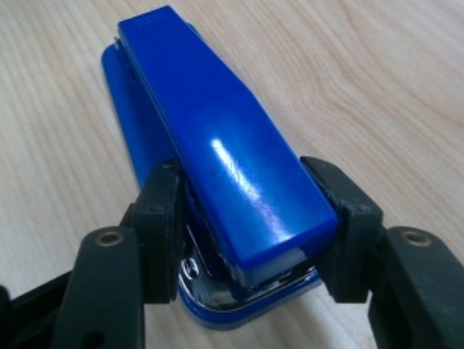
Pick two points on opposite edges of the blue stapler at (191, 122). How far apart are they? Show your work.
True size: about 10.8 cm
Edge pixels: (138, 15), (281, 301)
Size in pixels = sqrt((281 - 138)^2 + (301 - 15)^2) = 320 px
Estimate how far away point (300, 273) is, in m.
0.105
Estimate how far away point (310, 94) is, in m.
0.153
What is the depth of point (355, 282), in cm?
7.5
